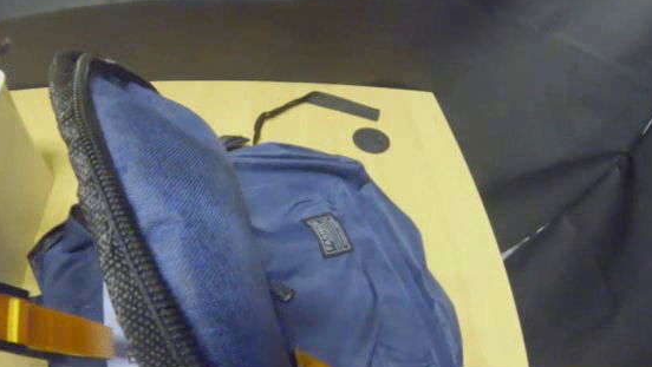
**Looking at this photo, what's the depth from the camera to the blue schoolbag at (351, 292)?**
about 360 mm

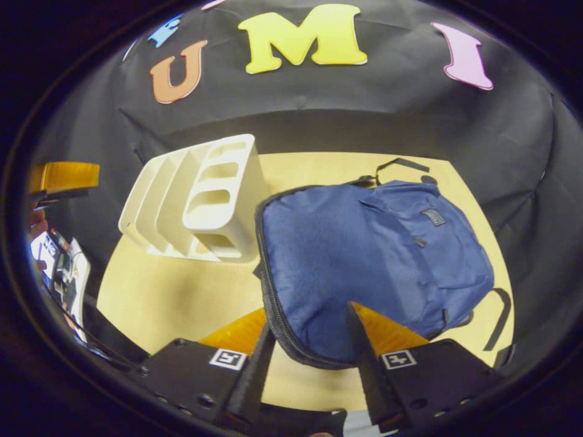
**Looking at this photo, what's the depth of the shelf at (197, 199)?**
about 362 mm

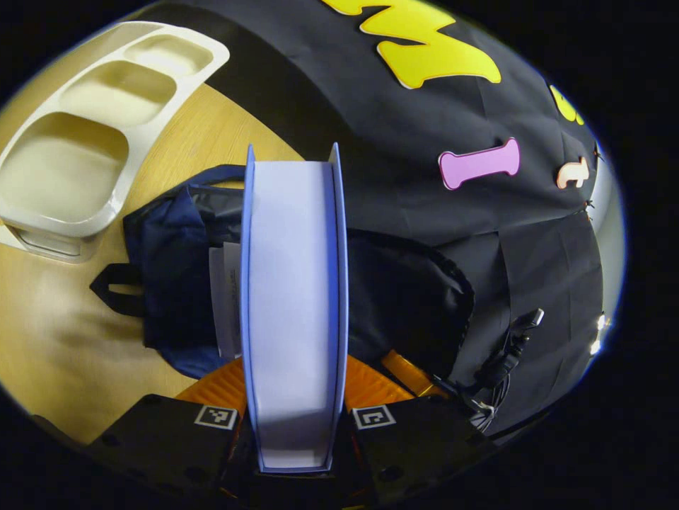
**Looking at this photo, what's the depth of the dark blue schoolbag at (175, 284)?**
about 200 mm

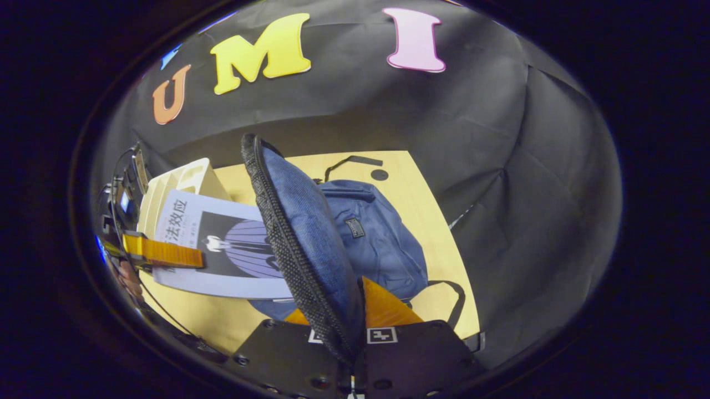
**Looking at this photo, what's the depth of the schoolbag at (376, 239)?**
about 382 mm

